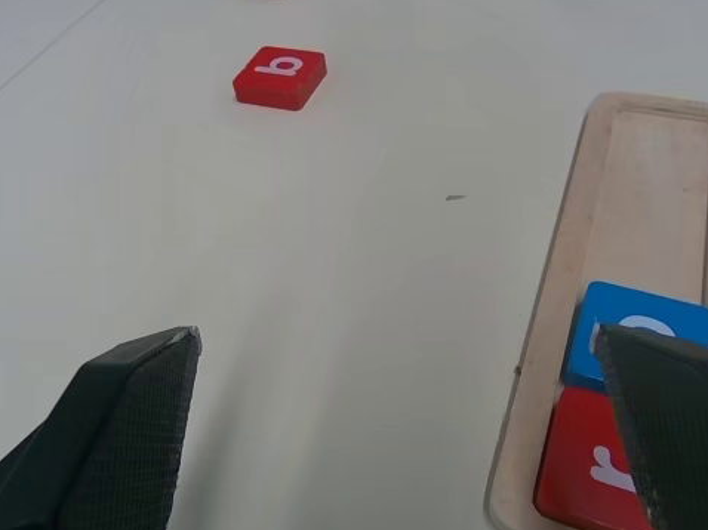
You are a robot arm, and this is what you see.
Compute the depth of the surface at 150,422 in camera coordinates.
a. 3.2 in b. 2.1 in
a
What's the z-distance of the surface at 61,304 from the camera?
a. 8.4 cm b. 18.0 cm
b
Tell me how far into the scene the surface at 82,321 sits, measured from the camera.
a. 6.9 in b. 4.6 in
a
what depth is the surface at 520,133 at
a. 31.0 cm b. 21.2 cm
b
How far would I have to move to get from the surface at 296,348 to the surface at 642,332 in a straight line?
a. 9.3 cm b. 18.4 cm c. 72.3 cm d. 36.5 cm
a
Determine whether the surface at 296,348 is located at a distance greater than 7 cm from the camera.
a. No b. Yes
b
